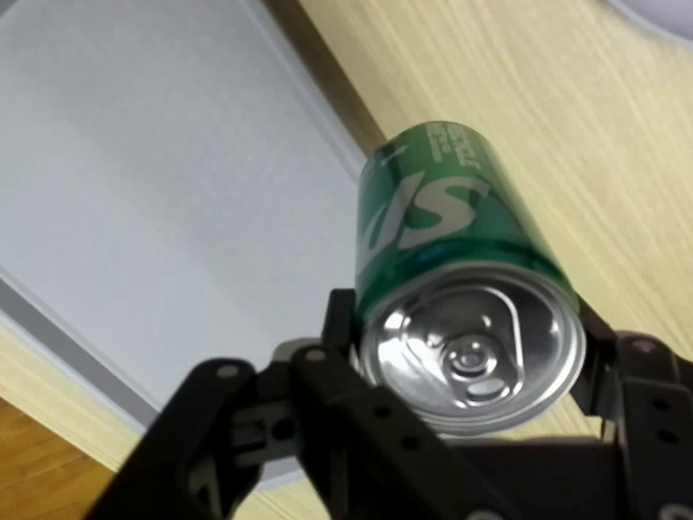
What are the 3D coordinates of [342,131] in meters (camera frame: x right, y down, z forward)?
(-0.002, -0.071, 0.302)

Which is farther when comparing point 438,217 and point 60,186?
point 60,186

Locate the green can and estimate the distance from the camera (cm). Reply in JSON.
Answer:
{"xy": [438, 211], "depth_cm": 14.9}

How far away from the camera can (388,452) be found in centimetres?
8.2

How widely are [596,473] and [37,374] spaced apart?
0.494m

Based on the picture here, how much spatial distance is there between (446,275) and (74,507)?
91.91 inches

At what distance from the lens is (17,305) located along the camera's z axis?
414 mm

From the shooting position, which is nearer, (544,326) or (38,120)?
(544,326)

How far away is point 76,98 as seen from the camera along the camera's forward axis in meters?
0.320

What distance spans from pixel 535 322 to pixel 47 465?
215.7cm

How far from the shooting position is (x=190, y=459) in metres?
0.090

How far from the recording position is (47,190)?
359 mm

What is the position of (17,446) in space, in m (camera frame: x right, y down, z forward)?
(-1.090, 0.618, 1.830)

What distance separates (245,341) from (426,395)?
0.294m

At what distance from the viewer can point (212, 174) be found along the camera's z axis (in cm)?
34.0

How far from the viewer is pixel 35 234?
0.381 metres

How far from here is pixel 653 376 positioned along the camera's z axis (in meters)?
0.110

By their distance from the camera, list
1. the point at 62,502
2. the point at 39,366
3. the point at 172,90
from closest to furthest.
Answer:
the point at 172,90
the point at 39,366
the point at 62,502
